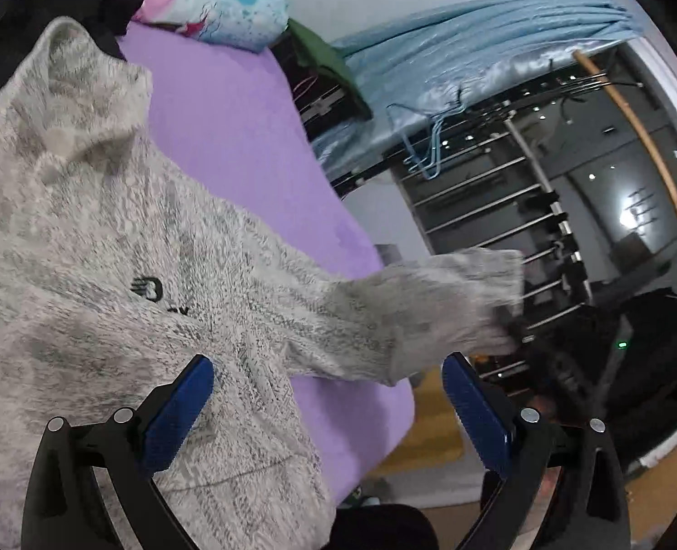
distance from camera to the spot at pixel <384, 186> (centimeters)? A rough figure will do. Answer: approx. 113 centimeters
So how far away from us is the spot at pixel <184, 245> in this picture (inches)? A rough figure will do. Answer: approx. 10 inches
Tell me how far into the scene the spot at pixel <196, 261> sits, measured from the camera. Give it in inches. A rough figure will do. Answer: approx. 11 inches
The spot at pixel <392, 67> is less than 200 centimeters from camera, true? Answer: yes
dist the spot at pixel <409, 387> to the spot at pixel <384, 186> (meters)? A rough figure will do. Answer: approx. 0.83 meters
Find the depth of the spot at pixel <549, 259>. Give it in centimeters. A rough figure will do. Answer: approx. 90 centimeters
